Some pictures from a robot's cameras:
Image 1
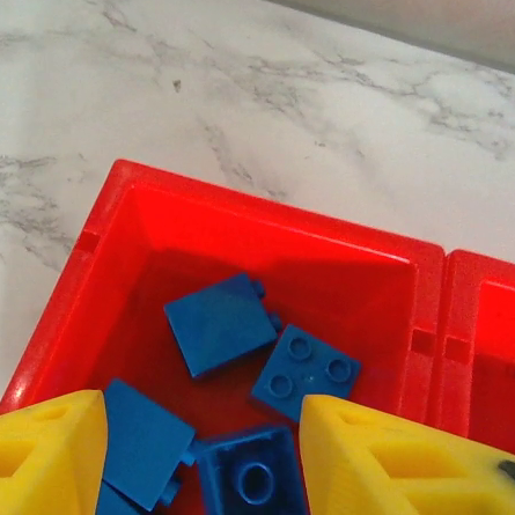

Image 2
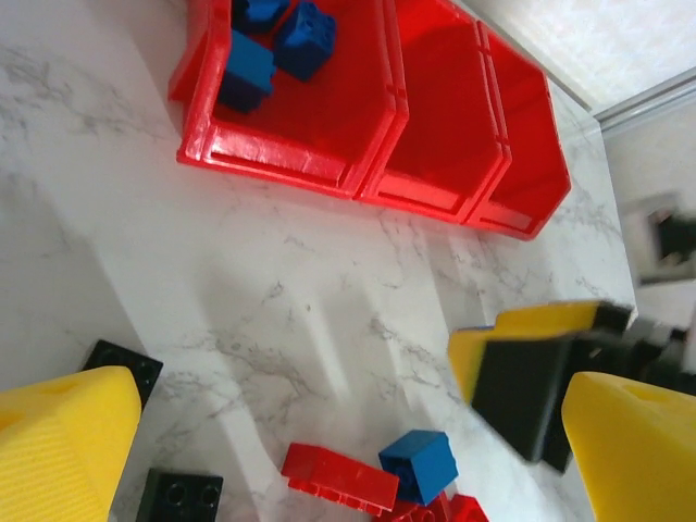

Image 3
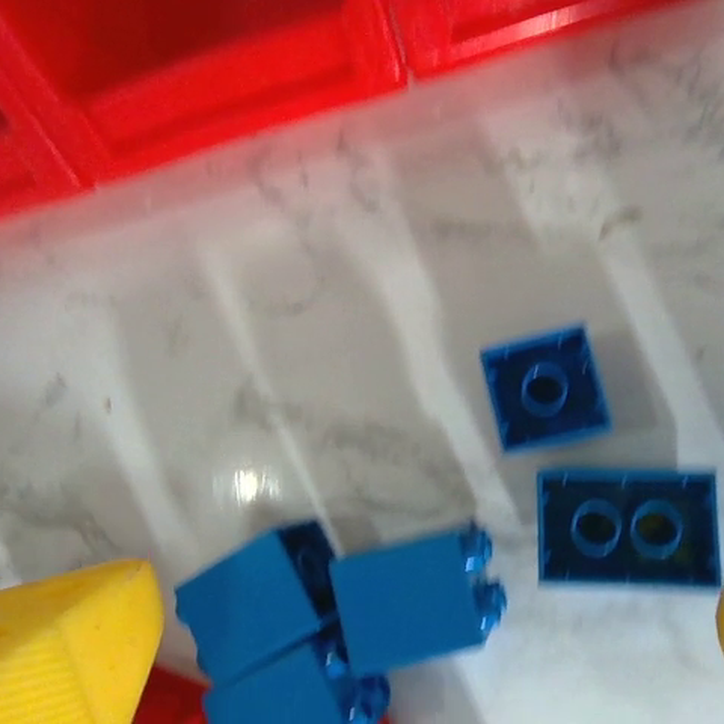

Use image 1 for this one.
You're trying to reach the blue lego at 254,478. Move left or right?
right

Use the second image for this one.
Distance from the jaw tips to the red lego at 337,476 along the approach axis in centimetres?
7.6 centimetres

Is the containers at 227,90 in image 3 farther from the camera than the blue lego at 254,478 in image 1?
yes

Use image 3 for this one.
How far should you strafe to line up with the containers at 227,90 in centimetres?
7.1 centimetres to the left

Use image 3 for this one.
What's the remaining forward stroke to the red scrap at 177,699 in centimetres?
6.0 centimetres

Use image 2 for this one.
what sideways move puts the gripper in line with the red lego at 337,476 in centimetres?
0.7 centimetres to the left

